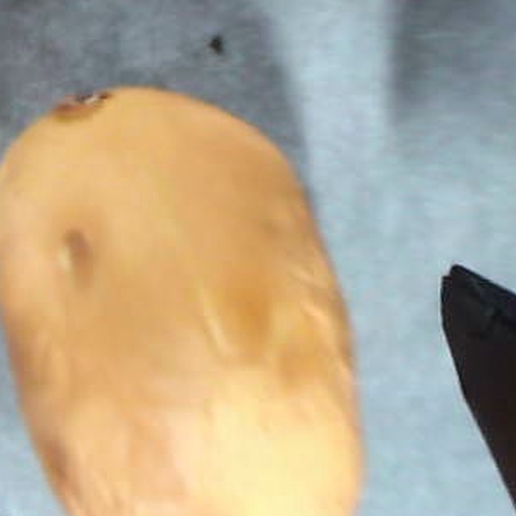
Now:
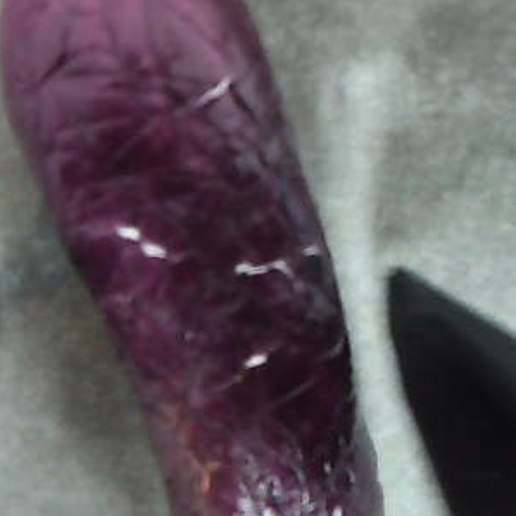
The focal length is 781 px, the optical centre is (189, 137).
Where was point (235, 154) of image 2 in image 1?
moved
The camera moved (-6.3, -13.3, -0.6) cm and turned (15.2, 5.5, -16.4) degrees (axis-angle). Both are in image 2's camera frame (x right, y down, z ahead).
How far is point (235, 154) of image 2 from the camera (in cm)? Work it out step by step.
In image 1: it moved, so can't triangulate
Depth by eye: about 10.7 cm
